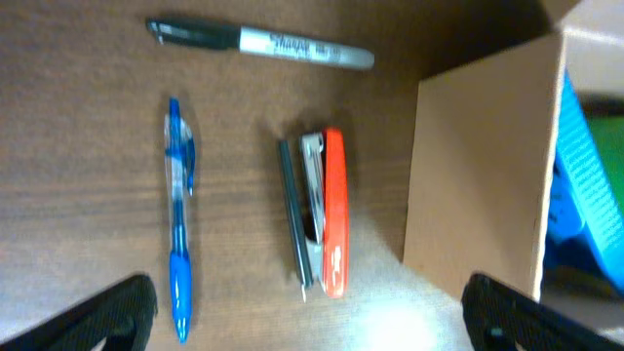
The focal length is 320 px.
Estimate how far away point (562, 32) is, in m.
0.130
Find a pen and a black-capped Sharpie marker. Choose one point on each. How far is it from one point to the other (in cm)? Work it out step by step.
Pen: at (178, 136), depth ≈ 18.1 cm
Black-capped Sharpie marker: at (205, 34), depth ≈ 18.3 cm
Gap in the image plane ≈ 6.1 cm
Depth gap = 18.3 − 18.1 = 0.2 cm
Straight-line distance = √(gap in the image plane² + depth gap²) = √(6.1² + 0.2²) = 6.1 cm
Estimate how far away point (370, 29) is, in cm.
21.5
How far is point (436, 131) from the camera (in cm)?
20.3
